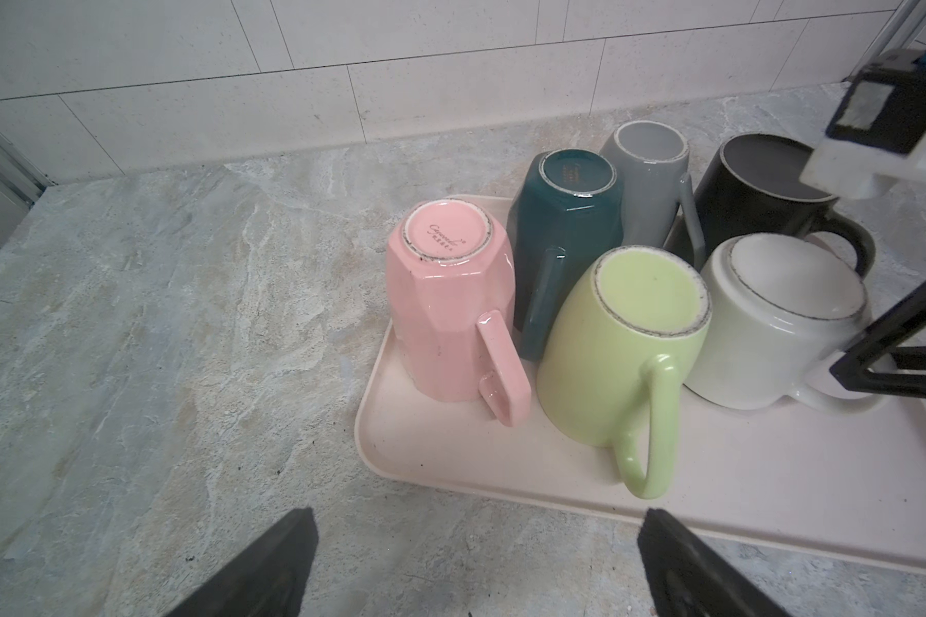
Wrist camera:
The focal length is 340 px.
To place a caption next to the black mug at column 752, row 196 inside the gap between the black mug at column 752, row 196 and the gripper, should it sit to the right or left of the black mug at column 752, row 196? left
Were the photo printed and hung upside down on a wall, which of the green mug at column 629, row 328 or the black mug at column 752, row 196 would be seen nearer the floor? the black mug
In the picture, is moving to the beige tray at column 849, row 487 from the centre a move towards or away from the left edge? away from
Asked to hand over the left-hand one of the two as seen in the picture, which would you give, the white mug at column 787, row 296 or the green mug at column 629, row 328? the green mug
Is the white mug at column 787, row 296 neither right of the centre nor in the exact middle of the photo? no
